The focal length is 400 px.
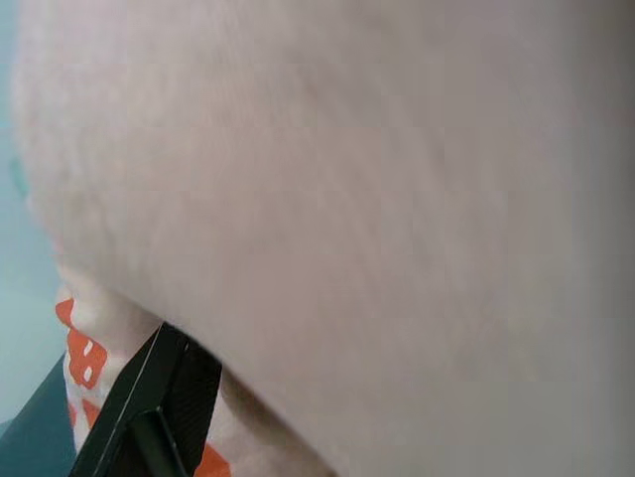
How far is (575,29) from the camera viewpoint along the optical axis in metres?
0.070

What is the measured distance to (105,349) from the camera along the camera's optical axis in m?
0.091

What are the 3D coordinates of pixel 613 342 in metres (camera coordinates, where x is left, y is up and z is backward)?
(-0.055, -0.021, -0.075)

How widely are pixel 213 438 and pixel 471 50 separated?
0.101 metres

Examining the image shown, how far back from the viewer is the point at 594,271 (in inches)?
4.49

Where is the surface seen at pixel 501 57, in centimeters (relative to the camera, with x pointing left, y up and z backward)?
(-3.4, 3.2, -7.4)

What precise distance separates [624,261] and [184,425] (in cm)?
8.5

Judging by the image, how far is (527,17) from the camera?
0.074 meters

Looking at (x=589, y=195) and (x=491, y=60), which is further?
(x=589, y=195)

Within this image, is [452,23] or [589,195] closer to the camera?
[452,23]

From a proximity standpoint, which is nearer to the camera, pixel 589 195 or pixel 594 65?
pixel 594 65

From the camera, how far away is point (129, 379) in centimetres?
6.9

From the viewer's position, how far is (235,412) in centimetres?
9.0

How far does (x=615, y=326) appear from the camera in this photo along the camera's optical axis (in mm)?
73

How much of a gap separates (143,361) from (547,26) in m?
0.094

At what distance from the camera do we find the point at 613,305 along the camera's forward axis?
0.075 m

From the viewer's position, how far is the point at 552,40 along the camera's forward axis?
71 mm

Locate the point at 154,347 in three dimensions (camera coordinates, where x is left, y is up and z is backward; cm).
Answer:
(2.9, -2.1, -7.2)

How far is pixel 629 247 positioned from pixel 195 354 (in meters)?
0.081

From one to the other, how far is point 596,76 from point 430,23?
34mm

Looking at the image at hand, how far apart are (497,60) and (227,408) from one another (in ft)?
0.301
